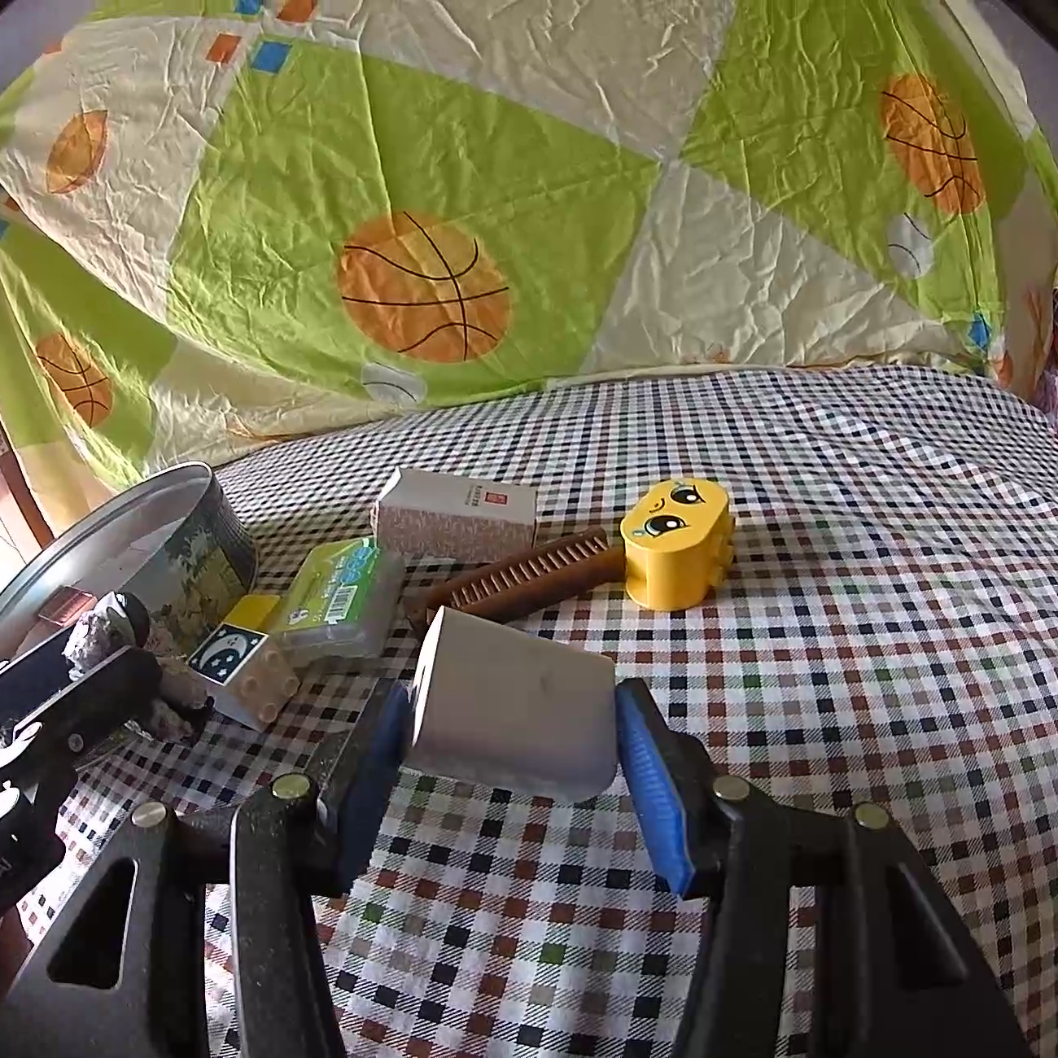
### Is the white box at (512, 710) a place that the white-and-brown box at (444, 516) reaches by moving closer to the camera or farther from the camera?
closer

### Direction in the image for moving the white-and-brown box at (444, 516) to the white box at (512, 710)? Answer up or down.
down

